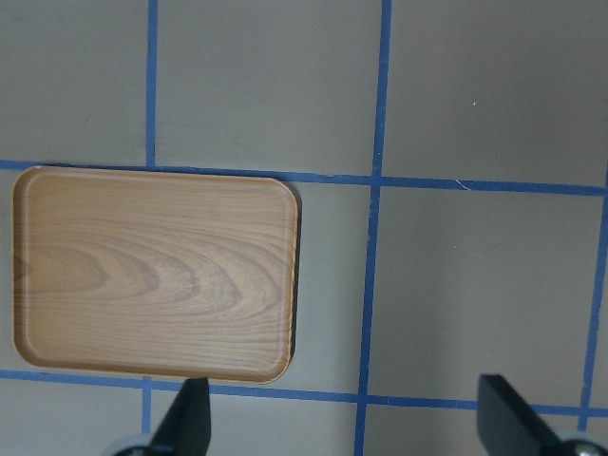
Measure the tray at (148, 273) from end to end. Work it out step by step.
Actual size ~ 31.3 cm
Edge pixels: (14, 266), (294, 281)
Size in the image = sqrt((294 - 14)**2 + (281 - 266)**2) = 280 px
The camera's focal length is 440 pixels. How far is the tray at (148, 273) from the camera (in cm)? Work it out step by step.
Distance from the camera = focal length * actual size / size in the image = 440 * 31.3 / 280 = 49.2 cm
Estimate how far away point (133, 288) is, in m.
0.490
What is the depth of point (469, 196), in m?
0.469
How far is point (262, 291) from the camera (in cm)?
48.4
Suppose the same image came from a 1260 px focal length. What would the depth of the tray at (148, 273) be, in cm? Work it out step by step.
Distance from the camera = focal length * actual size / size in the image = 1260 * 31.3 / 280 = 140.8 cm
